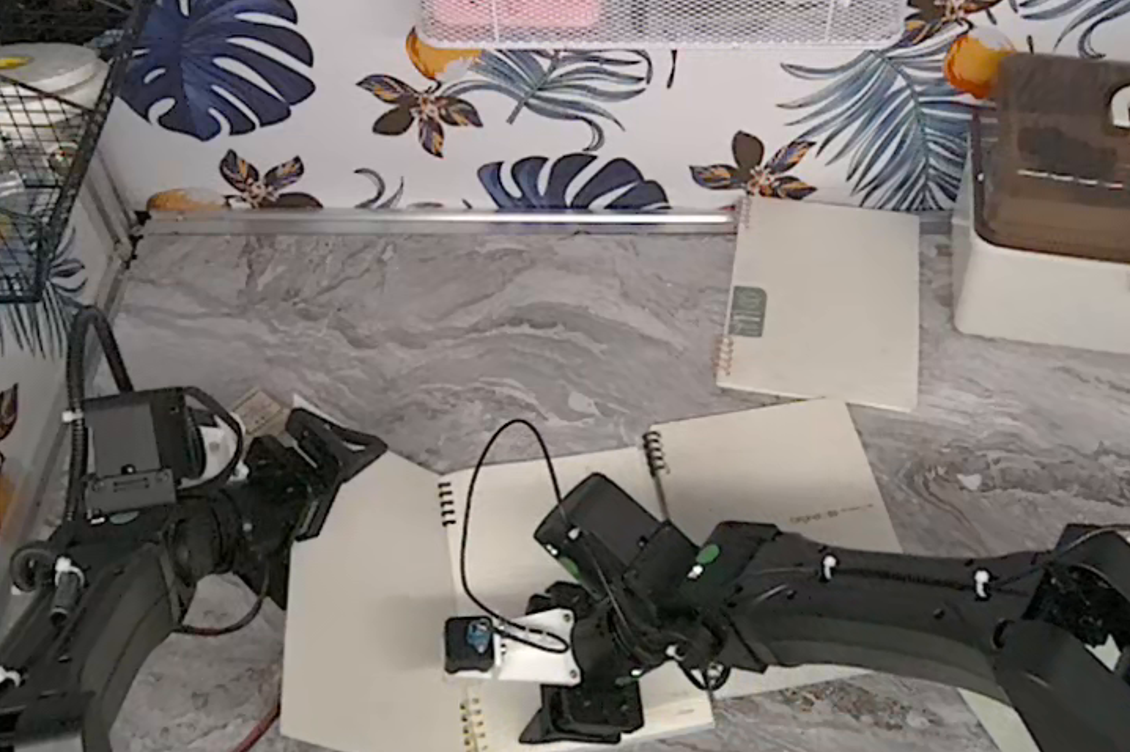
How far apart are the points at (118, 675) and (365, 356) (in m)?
0.586
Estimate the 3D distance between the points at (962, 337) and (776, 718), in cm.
43.2
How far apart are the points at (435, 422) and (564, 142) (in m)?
0.326
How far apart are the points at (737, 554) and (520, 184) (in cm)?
67.3
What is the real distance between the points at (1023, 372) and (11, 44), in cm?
92.3
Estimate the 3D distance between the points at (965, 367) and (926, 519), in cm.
18.1
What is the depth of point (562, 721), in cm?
78.1
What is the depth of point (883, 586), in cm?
59.5
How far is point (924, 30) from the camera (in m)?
1.095
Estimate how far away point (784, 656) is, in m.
0.649
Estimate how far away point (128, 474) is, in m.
0.714
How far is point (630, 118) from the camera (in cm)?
118.1
